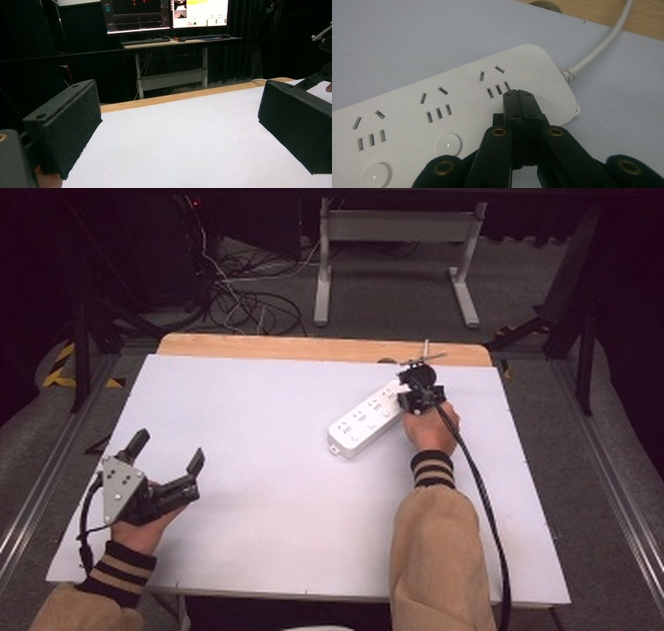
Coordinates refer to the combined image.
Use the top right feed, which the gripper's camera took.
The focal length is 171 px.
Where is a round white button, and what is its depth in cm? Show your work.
Pixel: (449, 143)
Edges: (436, 144), (461, 144)
Span in pixels = 461 - 436 = 25 px
True span ≈ 1.6 cm
Distance from the camera = focal length × true span / span in pixels = 171 × 1.6 / 25 = 10.9 cm
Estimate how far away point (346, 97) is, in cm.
14.9
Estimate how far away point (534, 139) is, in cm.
7.5
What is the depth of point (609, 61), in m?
0.169
